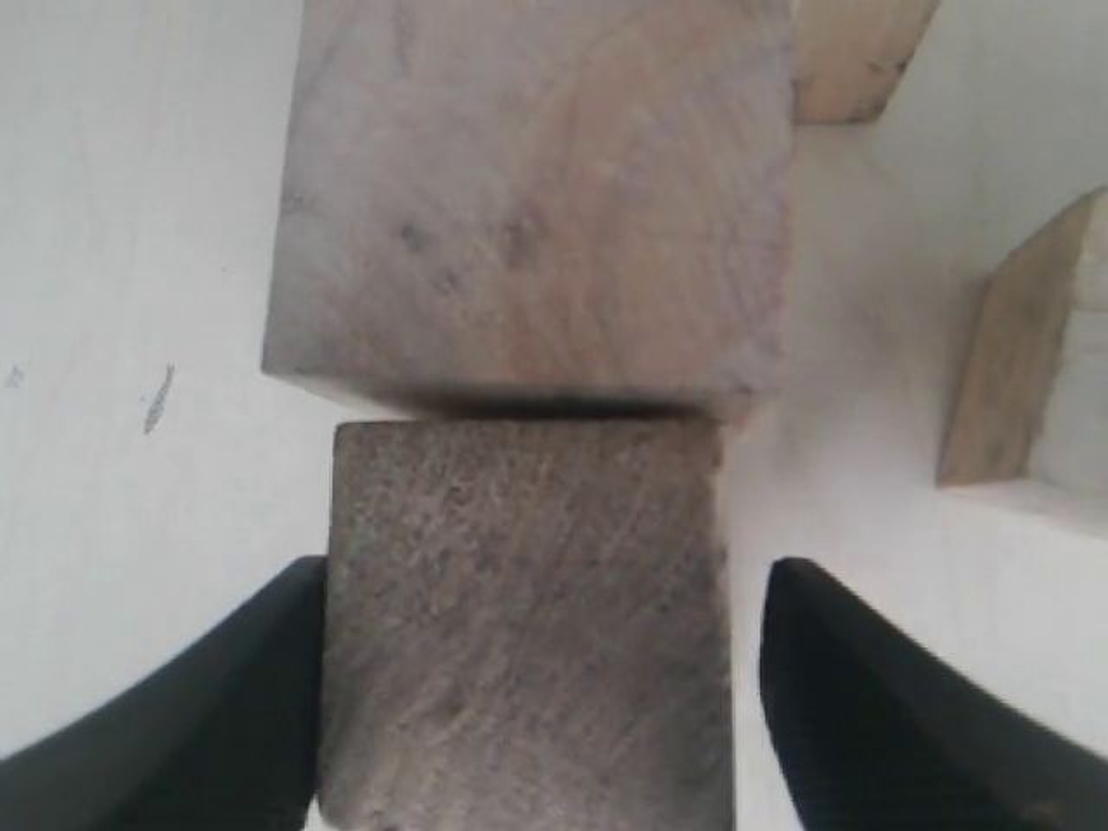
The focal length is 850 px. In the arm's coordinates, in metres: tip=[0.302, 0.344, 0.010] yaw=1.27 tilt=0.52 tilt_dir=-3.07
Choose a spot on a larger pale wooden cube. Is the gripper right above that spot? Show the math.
Larger pale wooden cube: pixel (528, 191)
Spot straight below the gripper: (547, 609)
Error right in the image ≈ 0.002 m
Error up in the image ≈ 0.050 m
Image right, in the arm's axes = (cos(yaw), sin(yaw)) = (cos(1.27), sin(1.27)) = (0.296, 0.955)
Image up, in the arm's axes = (-sin(yaw), cos(yaw)) = (-0.955, 0.296)
Move = error right × image right + error up × image up = 0.002 × (0.296, 0.955) + 0.050 × (-0.955, 0.296) = (-0.047, 0.017) m
New position = tip + move = (0.302, 0.344) + (-0.047, 0.017) = (0.255, 0.361) m
Distance to move = √((-0.047)² + 0.017²) = 0.050 m
Lined up (within 0.02 m)? 0.050 ≥ 0.02, so no
